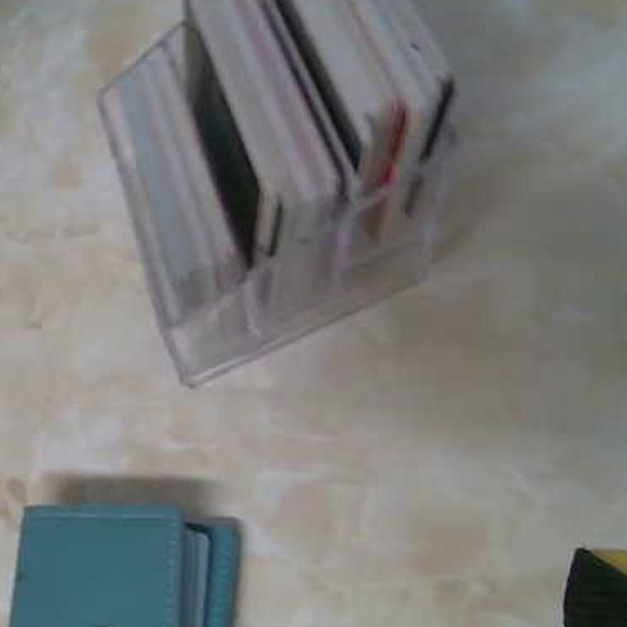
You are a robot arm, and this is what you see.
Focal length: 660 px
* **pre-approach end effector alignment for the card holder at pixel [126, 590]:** 1.5 inches left, 3.8 inches down
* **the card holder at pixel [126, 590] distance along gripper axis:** 3.5 inches
